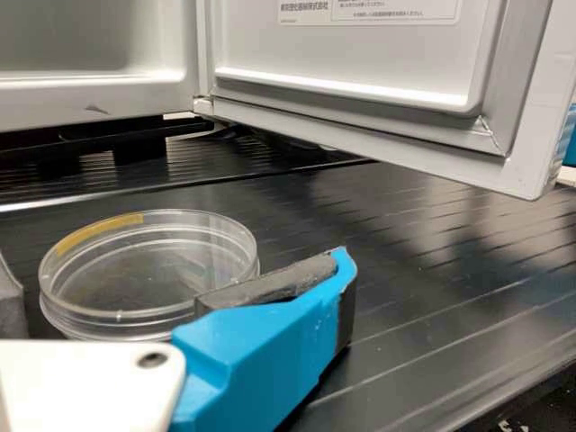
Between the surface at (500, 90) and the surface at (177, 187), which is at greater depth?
the surface at (177, 187)

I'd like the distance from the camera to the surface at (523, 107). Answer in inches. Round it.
8 inches

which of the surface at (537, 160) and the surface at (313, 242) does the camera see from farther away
the surface at (313, 242)

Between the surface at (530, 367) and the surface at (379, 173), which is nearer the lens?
the surface at (530, 367)

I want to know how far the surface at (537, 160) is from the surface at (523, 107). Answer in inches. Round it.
1 inch

